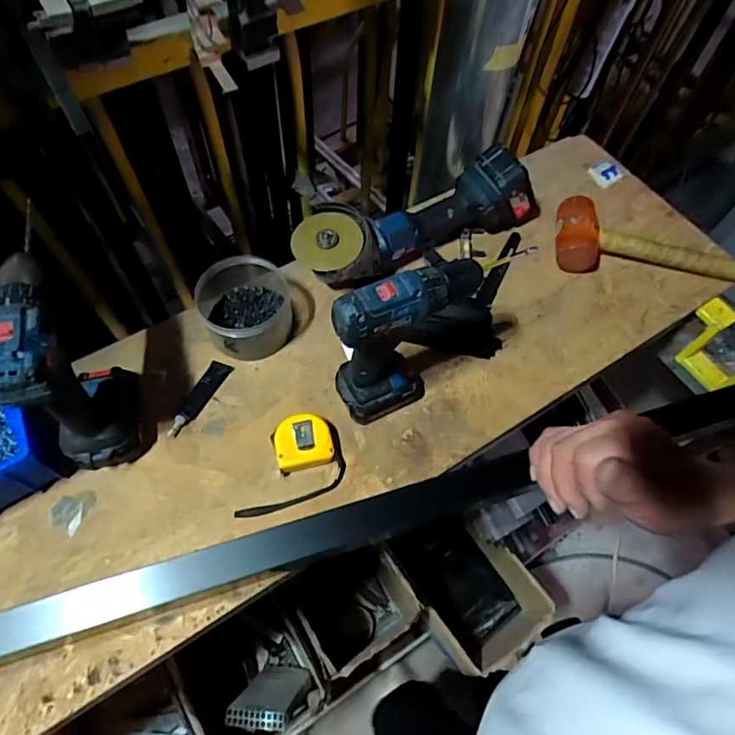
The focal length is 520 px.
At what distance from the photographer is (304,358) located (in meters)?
0.678

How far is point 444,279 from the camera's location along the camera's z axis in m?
0.493

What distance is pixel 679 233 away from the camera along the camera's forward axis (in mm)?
811

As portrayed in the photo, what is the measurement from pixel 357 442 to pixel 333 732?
968mm

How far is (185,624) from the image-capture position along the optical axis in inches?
20.95

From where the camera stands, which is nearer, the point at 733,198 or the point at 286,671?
the point at 286,671

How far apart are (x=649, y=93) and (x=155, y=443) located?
1.619 metres

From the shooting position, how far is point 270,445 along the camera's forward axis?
24.34 inches

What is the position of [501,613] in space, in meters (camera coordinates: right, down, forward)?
(0.306, 0.562, 1.183)

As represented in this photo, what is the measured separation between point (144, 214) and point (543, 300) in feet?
2.105

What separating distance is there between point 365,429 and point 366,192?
1307 millimetres

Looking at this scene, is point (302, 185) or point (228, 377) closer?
point (228, 377)

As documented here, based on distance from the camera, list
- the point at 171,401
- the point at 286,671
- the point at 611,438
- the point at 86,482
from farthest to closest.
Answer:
the point at 286,671 → the point at 171,401 → the point at 86,482 → the point at 611,438

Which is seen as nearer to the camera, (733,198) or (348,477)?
(348,477)

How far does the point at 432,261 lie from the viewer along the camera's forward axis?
761 mm

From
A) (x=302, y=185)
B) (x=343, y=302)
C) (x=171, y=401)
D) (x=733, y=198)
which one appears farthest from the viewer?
(x=733, y=198)

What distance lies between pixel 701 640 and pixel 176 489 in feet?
1.679

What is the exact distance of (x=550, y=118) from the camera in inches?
45.02

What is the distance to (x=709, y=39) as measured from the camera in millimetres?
1445

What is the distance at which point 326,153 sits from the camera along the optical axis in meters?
1.835

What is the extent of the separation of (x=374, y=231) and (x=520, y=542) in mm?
671

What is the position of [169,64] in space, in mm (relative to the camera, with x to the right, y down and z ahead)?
(-247, -379, 645)

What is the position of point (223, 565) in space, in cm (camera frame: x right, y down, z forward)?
(-13.1, 18.0, 47.2)
